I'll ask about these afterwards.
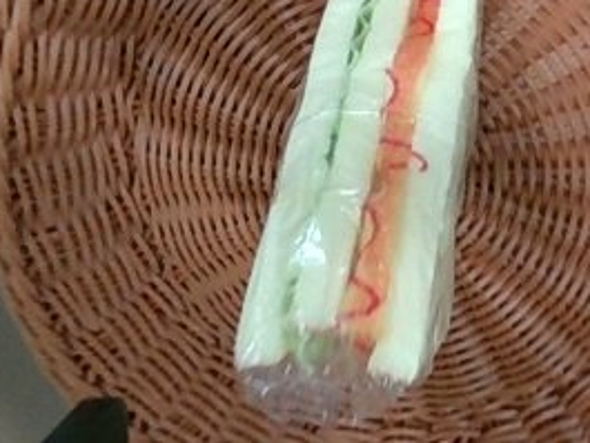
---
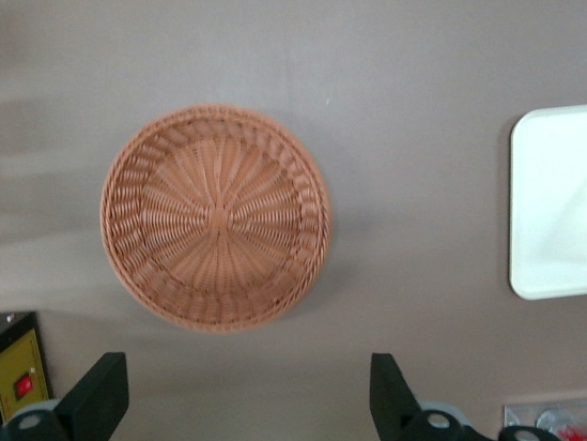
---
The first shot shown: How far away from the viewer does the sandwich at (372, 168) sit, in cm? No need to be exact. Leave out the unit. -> 24
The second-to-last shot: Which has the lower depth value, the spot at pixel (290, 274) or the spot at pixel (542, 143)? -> spot at pixel (290, 274)
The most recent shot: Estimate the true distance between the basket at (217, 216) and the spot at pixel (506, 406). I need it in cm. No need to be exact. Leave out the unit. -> 53
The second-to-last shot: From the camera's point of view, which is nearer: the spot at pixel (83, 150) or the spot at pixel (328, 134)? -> spot at pixel (328, 134)
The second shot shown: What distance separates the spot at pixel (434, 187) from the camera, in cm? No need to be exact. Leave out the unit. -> 58
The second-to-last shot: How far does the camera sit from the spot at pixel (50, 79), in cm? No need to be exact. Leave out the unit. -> 33
